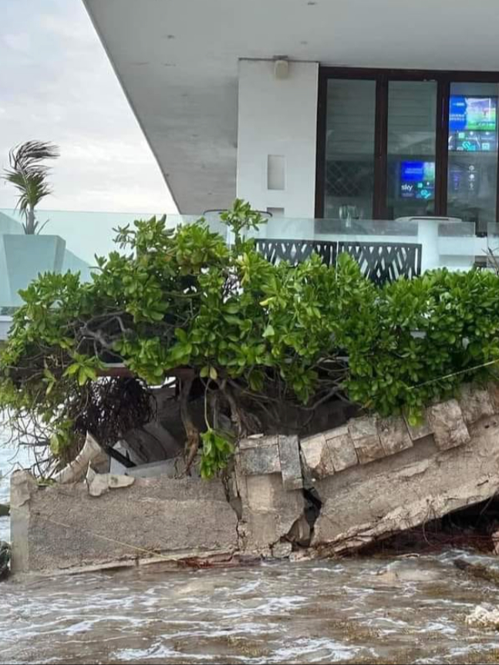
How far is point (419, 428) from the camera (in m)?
7.52
